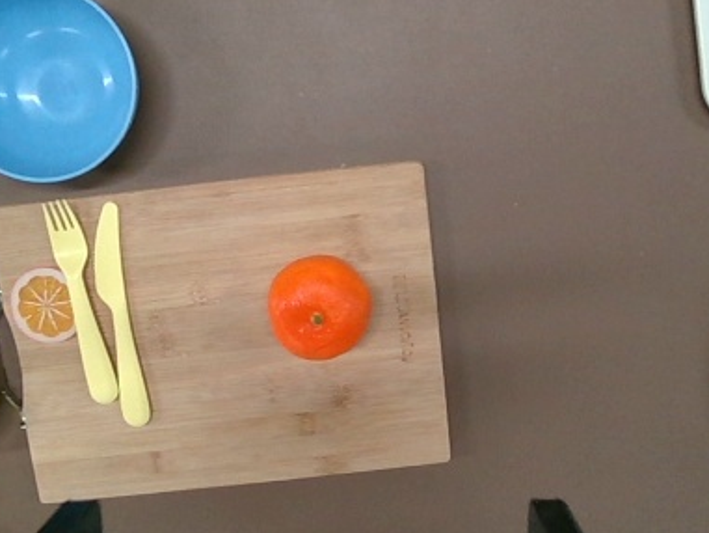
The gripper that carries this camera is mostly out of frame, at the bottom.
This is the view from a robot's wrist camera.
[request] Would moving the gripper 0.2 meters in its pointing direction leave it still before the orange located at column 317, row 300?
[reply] Yes
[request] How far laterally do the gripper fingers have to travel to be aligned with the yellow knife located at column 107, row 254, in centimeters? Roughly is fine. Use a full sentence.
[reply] The sideways correction needed to align the end effector with the yellow knife located at column 107, row 254 is 18 centimeters left.
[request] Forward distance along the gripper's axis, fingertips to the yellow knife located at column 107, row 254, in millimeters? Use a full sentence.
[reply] The along-axis distance from the fingertips to the yellow knife located at column 107, row 254 works out to 378 millimeters.
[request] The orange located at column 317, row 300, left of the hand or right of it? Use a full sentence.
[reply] Horizontally, the orange located at column 317, row 300 is offset from the gripper to the left.
